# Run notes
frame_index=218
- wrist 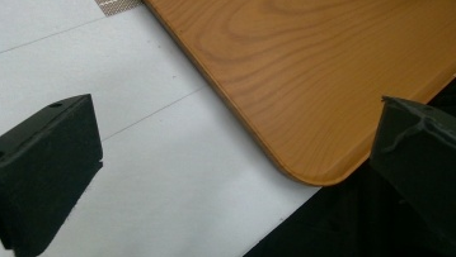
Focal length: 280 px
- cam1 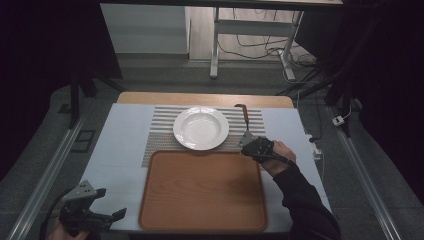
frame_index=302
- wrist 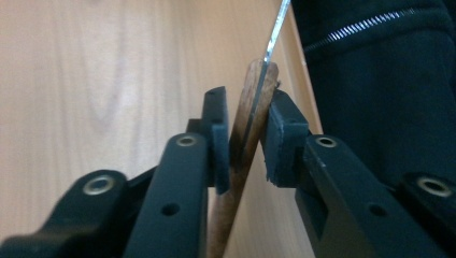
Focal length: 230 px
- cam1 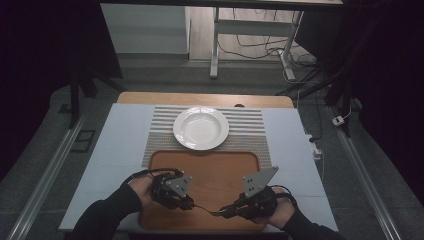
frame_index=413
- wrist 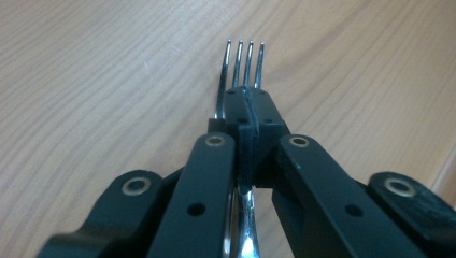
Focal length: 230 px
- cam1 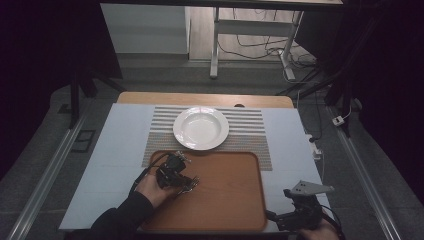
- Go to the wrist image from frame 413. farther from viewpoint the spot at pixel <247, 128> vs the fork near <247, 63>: The fork near <247, 63>
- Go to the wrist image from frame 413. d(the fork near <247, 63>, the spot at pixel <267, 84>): 1.6 cm
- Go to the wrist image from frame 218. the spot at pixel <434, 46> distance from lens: 27.7 cm
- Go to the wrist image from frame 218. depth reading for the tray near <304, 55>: 23.4 cm
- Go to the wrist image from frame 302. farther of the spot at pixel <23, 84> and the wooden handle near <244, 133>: The spot at pixel <23, 84>
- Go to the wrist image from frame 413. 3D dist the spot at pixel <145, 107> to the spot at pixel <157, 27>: 4.0 cm
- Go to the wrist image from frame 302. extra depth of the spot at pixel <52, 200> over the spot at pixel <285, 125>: 6.9 cm
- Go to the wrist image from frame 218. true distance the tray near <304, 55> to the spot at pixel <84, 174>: 20.3 cm
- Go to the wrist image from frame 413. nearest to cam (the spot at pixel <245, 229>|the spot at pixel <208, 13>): The spot at pixel <245, 229>
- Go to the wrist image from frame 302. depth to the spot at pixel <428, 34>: 14.3 cm
